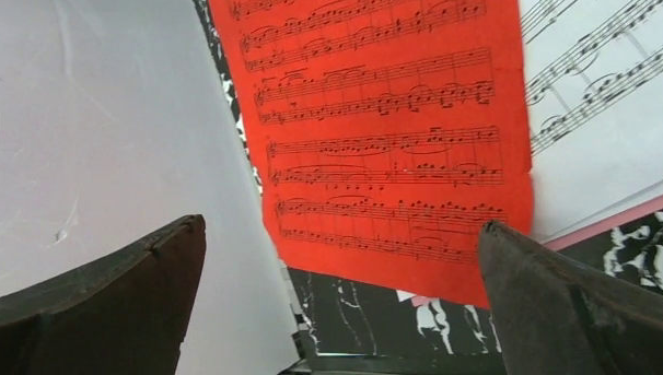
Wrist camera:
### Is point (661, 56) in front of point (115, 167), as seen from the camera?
Yes

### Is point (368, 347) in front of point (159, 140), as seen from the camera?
Yes

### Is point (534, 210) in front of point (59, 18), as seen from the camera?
Yes

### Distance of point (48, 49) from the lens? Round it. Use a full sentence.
Point (48, 49) has a depth from the camera of 36 centimetres.

